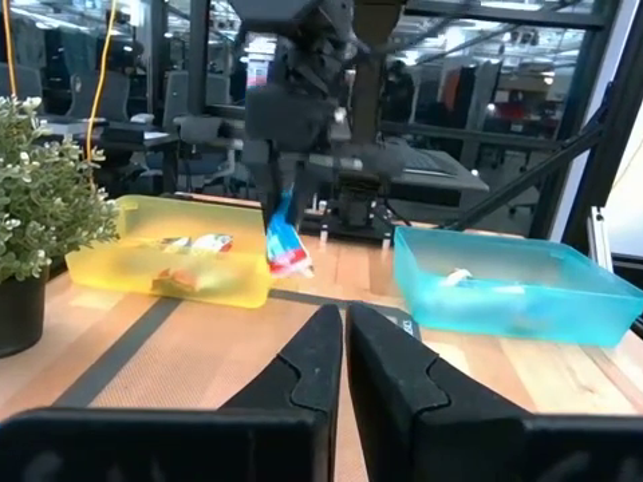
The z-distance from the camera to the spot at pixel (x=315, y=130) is 0.326 m.
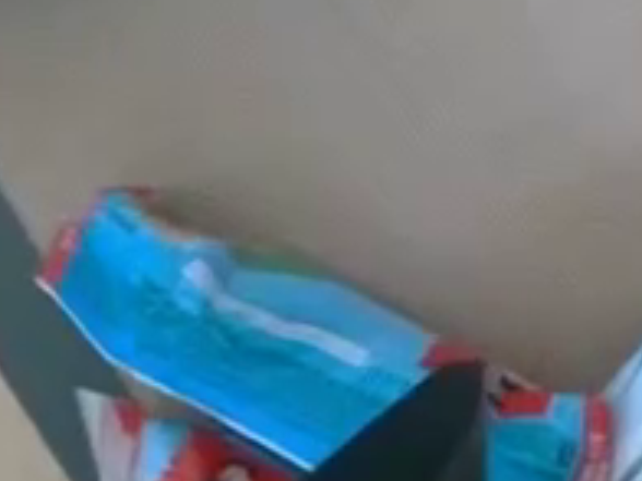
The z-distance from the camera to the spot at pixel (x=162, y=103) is 0.257 m.
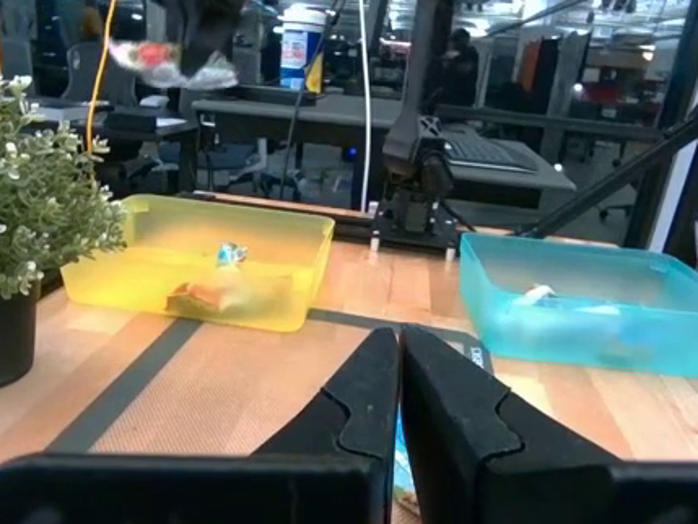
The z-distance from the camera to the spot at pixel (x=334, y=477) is 0.034 m.
